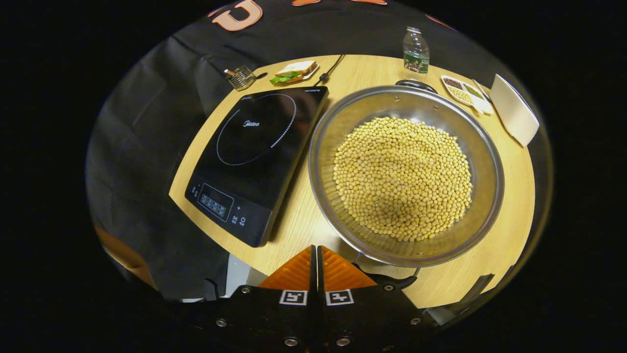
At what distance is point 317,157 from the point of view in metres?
0.194

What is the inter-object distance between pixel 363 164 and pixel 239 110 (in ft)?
0.991

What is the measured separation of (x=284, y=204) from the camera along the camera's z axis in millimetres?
241

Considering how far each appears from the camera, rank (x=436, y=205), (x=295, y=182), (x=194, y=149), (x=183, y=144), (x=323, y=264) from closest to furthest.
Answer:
(x=323, y=264), (x=436, y=205), (x=295, y=182), (x=194, y=149), (x=183, y=144)

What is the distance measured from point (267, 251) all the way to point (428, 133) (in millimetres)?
337

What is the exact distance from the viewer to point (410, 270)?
154 millimetres

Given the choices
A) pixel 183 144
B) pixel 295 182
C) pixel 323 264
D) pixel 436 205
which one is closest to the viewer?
pixel 323 264

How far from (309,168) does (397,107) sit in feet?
0.592

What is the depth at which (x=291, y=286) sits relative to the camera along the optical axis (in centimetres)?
7.3

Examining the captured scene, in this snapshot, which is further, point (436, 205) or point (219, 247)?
point (219, 247)

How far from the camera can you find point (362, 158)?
21.5cm

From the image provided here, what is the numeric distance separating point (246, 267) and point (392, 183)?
3.824 ft

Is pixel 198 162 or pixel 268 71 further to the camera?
pixel 268 71

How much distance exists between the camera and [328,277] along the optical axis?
83mm

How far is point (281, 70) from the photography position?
0.365m

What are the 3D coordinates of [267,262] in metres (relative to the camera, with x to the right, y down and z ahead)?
(-0.075, 0.150, 0.212)

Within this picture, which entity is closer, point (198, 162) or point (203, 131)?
point (198, 162)

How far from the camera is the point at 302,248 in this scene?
209mm

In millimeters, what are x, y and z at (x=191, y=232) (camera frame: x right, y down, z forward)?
(-687, 329, 630)

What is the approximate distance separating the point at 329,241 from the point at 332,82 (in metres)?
0.409

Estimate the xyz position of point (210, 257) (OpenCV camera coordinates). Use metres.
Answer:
(-0.715, 0.604, 0.778)

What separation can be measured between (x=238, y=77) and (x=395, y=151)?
0.575m

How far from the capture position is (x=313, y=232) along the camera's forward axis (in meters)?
0.214
